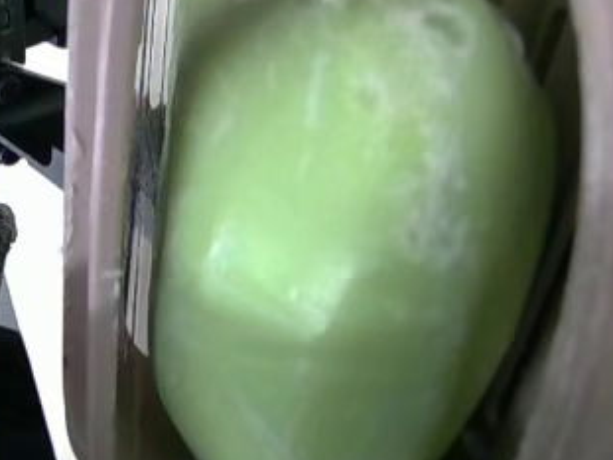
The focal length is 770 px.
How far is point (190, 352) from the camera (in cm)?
6.2
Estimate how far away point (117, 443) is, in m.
0.07
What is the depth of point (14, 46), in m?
0.14
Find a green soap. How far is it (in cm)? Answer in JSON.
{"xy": [347, 245], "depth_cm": 5.4}
